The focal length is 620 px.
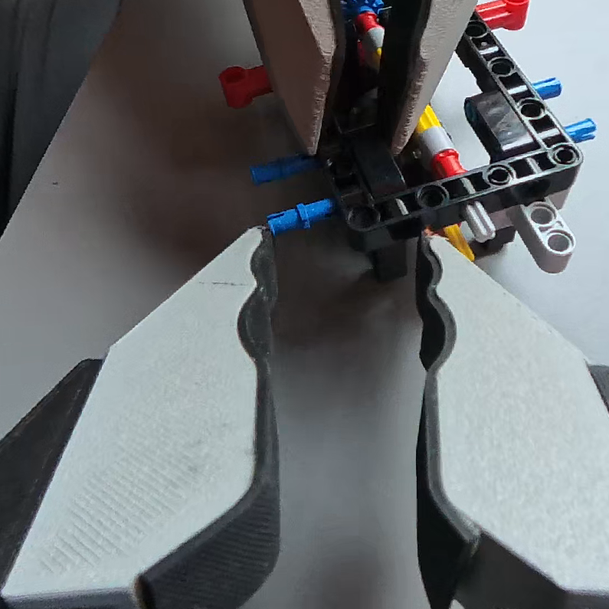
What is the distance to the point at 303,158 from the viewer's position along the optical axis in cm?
15.1

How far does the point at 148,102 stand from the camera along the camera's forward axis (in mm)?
192

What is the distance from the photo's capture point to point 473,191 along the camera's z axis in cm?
13.4

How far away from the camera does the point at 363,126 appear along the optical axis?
146 mm

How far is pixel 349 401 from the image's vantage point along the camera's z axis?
6.26 inches

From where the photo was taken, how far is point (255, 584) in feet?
0.259
